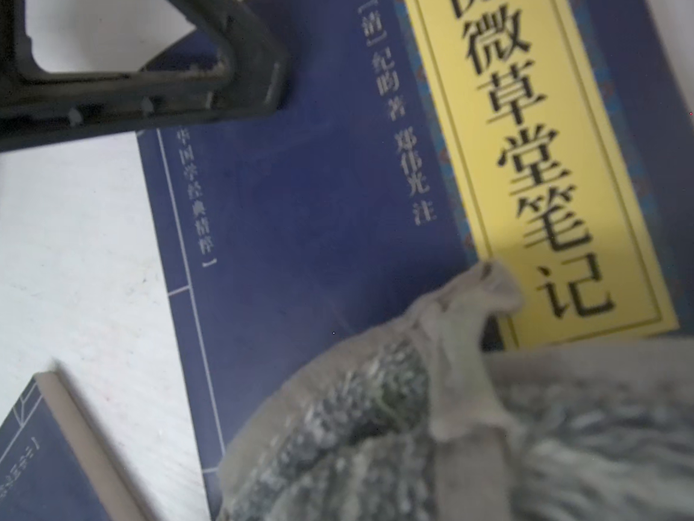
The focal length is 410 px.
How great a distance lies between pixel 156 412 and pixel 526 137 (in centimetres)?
12.8

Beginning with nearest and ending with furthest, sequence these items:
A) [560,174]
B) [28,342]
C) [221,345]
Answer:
[560,174], [221,345], [28,342]

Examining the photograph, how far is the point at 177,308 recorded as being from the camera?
12.8 cm

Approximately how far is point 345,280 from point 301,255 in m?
0.015

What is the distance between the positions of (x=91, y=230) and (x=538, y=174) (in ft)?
0.460

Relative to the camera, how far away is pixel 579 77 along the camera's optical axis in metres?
0.103

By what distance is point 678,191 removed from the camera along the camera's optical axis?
0.315 ft

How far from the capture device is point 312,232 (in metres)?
0.116

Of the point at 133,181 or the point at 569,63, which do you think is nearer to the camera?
the point at 569,63

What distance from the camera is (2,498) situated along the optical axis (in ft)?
0.434

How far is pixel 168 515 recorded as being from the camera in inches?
4.68

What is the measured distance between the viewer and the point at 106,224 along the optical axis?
0.444 ft

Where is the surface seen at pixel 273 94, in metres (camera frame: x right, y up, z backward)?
(-0.021, 0.042, -0.115)

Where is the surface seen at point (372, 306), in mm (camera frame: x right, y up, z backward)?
(6, -12, -108)

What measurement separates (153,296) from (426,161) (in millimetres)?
92

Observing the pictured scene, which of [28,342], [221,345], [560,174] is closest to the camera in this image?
[560,174]

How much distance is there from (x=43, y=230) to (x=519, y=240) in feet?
0.535

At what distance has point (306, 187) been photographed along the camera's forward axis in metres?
0.117

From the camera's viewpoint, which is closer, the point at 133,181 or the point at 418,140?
the point at 418,140

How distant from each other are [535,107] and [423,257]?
0.135 feet

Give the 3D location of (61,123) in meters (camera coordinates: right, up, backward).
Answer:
(-0.068, 0.030, -0.093)

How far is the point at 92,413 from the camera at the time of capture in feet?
0.428
